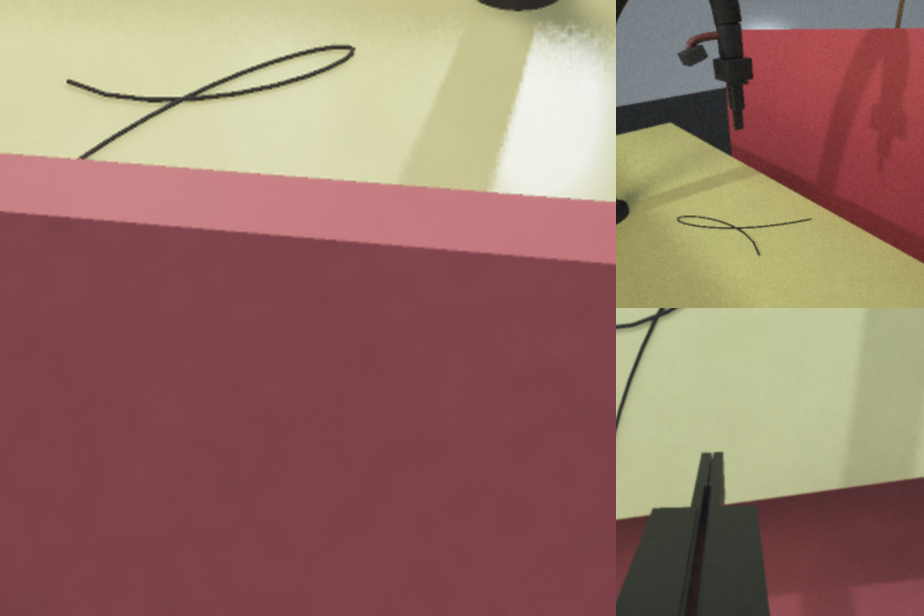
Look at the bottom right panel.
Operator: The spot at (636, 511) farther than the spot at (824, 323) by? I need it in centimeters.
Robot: 6.9
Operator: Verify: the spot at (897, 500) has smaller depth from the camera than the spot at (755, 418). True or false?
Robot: false
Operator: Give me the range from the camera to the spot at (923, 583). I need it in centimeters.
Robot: 71.9
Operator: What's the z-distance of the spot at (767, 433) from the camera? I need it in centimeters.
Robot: 36.7
